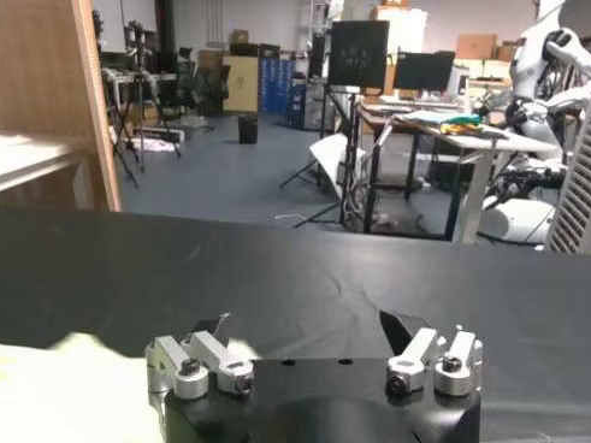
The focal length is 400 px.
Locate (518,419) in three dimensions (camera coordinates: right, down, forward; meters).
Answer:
(0.169, 0.150, 0.299)

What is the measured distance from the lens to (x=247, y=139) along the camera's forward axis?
17.321ft

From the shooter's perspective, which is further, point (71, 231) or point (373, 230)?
point (373, 230)

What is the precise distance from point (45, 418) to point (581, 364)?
44.3 cm

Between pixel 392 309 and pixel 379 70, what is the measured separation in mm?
1824

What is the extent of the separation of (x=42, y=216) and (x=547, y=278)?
72.6 cm

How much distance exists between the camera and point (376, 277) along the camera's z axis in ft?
1.589

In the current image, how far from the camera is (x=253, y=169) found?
407.4 cm

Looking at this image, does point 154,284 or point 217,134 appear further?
point 217,134

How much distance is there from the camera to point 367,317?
1.345 ft

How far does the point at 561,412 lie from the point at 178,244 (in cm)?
45.1

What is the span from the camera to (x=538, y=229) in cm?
243.7

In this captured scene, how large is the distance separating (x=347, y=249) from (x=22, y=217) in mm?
497

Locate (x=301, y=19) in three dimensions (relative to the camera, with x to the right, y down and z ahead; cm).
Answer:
(10.9, -371.5, 734.2)

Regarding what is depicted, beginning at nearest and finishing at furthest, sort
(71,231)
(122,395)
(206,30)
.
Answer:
(122,395)
(71,231)
(206,30)

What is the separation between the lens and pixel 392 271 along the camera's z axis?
502 millimetres

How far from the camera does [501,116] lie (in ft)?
9.294

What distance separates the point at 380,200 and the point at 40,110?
2.491 meters

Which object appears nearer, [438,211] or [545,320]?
[545,320]

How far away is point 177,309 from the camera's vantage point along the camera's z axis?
0.404 meters

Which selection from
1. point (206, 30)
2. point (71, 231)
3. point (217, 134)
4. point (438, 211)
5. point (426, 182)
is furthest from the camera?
point (206, 30)

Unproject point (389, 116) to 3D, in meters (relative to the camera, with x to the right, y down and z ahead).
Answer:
(0.539, -0.604, 2.294)

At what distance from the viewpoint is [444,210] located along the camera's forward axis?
3.174 m
